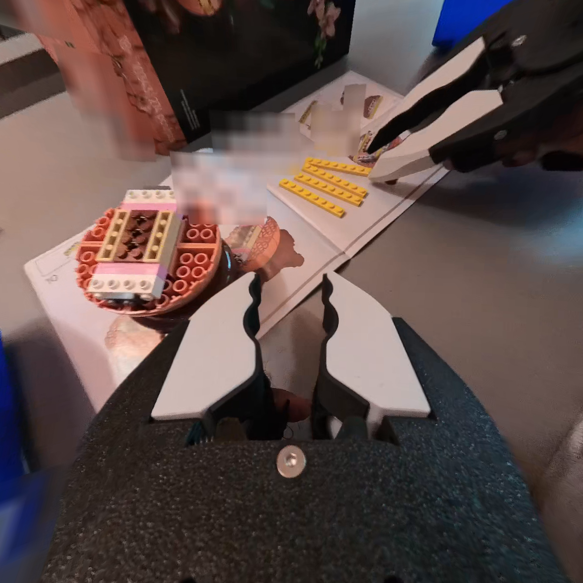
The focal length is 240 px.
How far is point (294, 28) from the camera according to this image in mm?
242

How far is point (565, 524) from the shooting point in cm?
12.4

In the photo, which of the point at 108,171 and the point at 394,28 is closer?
the point at 108,171

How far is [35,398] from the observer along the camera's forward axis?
158mm

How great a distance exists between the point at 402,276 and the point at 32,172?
363 millimetres

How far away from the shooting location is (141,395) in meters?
0.07

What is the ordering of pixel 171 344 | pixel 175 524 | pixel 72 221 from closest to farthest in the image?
pixel 175 524, pixel 171 344, pixel 72 221

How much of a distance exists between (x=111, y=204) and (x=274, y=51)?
219mm

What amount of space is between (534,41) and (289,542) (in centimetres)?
23.9

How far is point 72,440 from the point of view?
0.15 m

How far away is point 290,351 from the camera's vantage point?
165 mm

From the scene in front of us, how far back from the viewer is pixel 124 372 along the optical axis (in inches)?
6.38

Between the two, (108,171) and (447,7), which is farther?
(447,7)

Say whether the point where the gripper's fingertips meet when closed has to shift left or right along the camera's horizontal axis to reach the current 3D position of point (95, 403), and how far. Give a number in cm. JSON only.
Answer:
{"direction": "left", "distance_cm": 12.5}

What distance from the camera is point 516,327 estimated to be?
0.17m

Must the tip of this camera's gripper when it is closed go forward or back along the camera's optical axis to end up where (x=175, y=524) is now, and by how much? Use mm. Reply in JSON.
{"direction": "back", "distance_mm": 102}

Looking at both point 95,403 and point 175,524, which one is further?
point 95,403

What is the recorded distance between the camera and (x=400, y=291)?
179 mm

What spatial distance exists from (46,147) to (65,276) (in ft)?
0.57

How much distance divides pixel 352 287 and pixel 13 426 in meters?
0.21

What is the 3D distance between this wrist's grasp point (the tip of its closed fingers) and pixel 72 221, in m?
0.21

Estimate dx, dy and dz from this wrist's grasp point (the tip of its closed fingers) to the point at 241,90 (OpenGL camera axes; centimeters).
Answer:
(-5.1, 19.7, -10.7)

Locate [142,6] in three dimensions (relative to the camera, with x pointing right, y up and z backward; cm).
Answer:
(-10.2, 19.6, -16.8)

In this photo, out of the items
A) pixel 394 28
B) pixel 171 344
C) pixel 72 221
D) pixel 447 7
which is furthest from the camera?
pixel 394 28

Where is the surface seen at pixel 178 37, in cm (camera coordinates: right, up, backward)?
(-8.8, 19.8, -19.0)

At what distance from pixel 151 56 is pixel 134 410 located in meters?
0.26

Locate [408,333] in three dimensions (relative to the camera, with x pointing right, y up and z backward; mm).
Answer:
(41, -15, -85)
